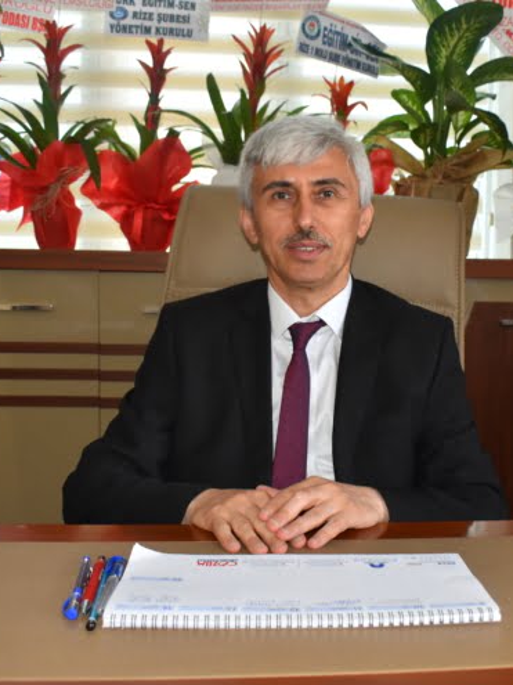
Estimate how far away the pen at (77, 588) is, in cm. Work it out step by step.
Opposite edges: (84, 556), (68, 620)
True size parallel to the image plane ≈ 6.2 cm
Size in pixels = √((84 − 68)² + (620 − 556)²) = 66 px
Focal length ≈ 860 px
Depth = focal length × true size / size in pixels = 860 × 6.2 / 66 = 80.8 cm
